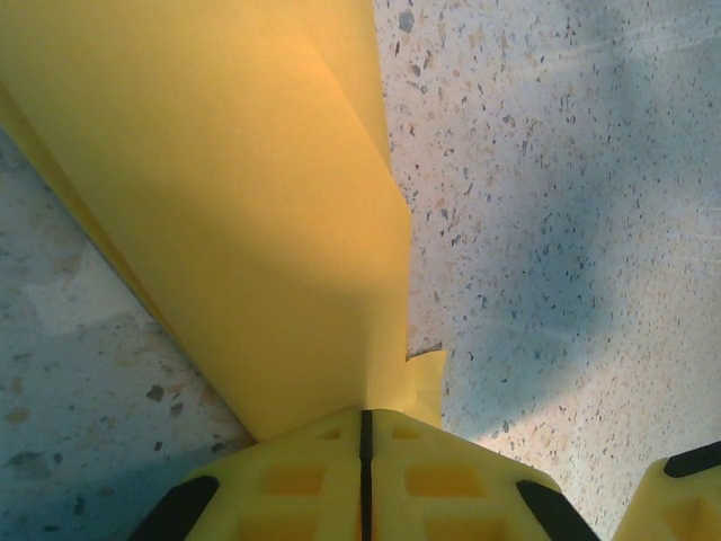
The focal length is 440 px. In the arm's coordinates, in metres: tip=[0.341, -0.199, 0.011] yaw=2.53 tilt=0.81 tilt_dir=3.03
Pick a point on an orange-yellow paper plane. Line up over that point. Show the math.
Orange-yellow paper plane: at (225, 169)
Going straight down, the gripper lands at: (354, 424)
Error right in the picture: about -0.031 m
Error up in the picture: about 0.051 m
Picture right, in the arm's axes = (cos(yaw), sin(yaw)) = (cos(2.53), sin(2.53)) = (-0.819, 0.574)
Picture up, in the arm's axes = (-sin(yaw), cos(yaw)) = (-0.574, -0.819)
Move = error right * picture right + error up * picture up = -0.031 * (-0.819, 0.574) + 0.051 * (-0.574, -0.819) = (-0.004, -0.060) m
Target = tip + move = (0.341, -0.199) + (-0.004, -0.060) = (0.337, -0.259) m
Distance to move = sqrt((-0.004)^2 + (-0.060)^2) = 0.060 m
Already lined up (within 0.02 m)? 0.060 >= 0.02, so no
